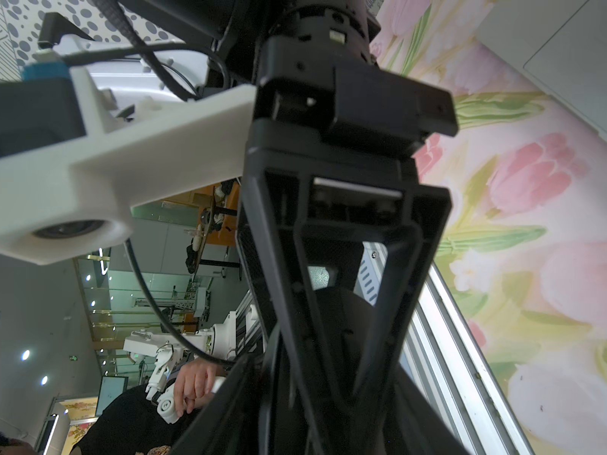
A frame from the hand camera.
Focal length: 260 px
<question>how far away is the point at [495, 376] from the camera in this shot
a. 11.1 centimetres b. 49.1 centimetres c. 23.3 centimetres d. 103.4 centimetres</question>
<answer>c. 23.3 centimetres</answer>
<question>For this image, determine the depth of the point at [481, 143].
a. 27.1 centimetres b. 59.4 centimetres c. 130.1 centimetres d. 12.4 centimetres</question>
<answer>a. 27.1 centimetres</answer>
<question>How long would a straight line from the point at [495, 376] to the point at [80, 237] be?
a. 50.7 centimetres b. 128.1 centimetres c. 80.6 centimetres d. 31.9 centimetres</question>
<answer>d. 31.9 centimetres</answer>
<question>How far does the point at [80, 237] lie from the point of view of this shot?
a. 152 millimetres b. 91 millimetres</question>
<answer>b. 91 millimetres</answer>
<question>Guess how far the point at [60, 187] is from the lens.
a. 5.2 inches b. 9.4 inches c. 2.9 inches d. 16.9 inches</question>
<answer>c. 2.9 inches</answer>
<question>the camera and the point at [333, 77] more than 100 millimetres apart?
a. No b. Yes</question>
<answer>a. No</answer>
